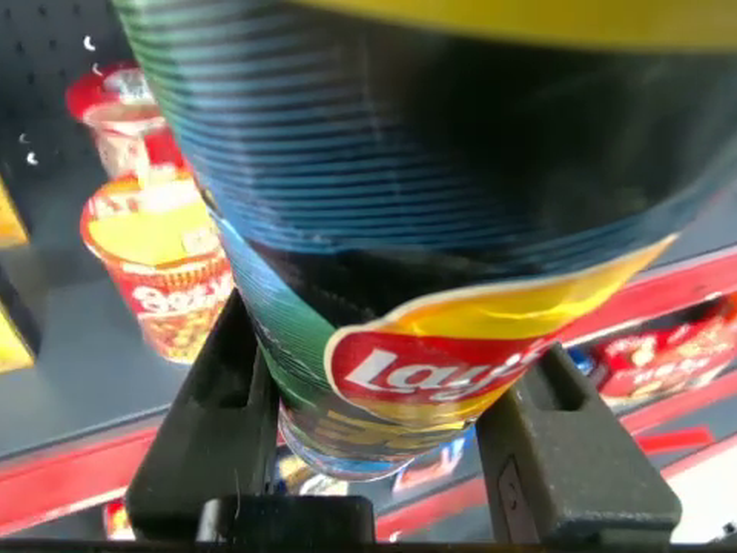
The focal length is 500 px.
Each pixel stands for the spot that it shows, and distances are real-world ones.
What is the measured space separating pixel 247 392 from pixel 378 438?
0.93 inches

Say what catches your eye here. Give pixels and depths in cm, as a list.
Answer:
- chip can (406, 307): 5.3 cm

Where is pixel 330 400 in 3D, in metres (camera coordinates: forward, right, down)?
(0.074, -0.006, 0.018)

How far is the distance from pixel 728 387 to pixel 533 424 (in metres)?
1.05

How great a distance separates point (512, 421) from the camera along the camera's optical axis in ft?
0.27

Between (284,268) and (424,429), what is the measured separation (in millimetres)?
43

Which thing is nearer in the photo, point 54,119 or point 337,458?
point 337,458

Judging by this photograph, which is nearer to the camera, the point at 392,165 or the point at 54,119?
the point at 392,165

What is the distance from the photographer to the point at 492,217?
4.3 cm

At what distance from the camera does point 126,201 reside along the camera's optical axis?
0.905ft

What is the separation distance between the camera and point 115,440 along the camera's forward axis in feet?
0.95

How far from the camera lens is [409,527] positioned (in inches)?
27.15

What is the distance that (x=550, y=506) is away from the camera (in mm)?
68

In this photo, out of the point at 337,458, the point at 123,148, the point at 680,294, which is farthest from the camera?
the point at 680,294

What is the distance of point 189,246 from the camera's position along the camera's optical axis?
26.1 cm

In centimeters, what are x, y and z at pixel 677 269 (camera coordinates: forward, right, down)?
(46.0, 26.8, -0.6)

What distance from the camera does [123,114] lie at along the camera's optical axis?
0.35 meters
